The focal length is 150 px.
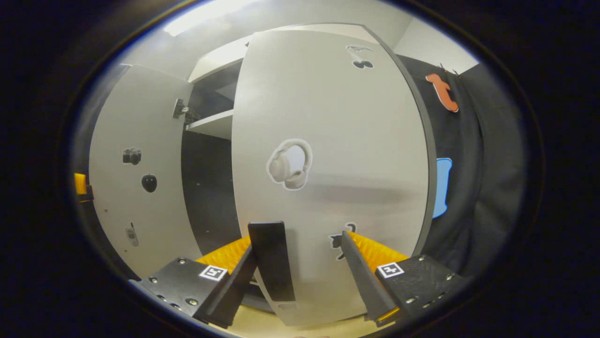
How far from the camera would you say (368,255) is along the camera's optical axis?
9.3 cm

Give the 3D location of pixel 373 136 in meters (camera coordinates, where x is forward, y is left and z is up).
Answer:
(0.162, -0.089, 0.049)

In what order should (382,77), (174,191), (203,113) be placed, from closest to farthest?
(382,77) → (174,191) → (203,113)

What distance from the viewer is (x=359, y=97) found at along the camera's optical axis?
162mm

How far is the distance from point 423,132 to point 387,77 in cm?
10.8

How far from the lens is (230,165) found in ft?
1.613

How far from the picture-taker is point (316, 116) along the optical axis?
0.552 ft

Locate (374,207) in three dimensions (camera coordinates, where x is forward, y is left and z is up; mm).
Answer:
(164, -91, -50)

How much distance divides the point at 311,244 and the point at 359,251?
3.45 inches

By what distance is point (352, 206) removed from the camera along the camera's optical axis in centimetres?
16.7

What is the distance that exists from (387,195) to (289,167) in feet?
0.418

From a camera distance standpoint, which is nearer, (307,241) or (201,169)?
(307,241)

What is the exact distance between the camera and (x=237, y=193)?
18.0cm

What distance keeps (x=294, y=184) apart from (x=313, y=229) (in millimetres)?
69

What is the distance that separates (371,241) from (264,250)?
10.0cm

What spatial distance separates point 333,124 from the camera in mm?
167

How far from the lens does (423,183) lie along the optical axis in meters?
0.154

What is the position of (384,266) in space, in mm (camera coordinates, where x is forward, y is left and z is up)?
(67, -54, -69)

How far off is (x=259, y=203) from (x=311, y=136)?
0.110 m

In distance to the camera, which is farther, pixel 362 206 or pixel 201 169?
pixel 201 169

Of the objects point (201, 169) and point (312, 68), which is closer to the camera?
point (312, 68)

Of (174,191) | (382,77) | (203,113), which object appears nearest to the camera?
(382,77)

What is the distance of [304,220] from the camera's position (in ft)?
0.567
